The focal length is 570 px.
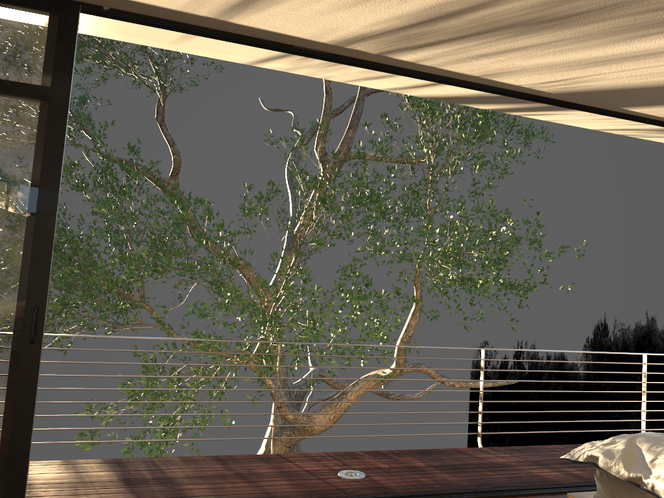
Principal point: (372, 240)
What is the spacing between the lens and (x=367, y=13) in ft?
8.19

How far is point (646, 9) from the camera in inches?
82.7

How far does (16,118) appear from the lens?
2.70m

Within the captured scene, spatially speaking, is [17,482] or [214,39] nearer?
[17,482]

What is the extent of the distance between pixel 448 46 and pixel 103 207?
5.53 m

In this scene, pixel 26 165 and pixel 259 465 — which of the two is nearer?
pixel 26 165

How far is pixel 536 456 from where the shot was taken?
4.32 m

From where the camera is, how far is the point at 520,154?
9.15 meters

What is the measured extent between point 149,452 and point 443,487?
471cm

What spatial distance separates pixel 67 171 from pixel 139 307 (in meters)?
2.30

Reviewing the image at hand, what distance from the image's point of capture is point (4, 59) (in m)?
2.70

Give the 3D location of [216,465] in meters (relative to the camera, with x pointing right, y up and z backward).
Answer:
(-0.98, -1.43, -3.63)

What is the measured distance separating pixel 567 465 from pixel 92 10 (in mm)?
4149

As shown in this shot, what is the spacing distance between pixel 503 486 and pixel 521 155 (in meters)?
6.32

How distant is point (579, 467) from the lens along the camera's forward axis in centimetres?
410

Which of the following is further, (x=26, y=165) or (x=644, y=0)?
(x=26, y=165)

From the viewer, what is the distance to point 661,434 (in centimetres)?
263

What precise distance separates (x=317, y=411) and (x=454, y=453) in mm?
7170

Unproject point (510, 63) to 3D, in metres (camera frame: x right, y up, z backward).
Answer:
(0.73, 0.93, -3.02)

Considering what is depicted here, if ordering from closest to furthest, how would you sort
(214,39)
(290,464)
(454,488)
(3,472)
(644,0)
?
(644,0)
(3,472)
(214,39)
(454,488)
(290,464)

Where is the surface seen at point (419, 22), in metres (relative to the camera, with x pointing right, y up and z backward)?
(0.21, 0.96, -2.54)

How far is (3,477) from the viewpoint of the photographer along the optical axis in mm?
2594

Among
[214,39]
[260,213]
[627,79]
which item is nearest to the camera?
[627,79]
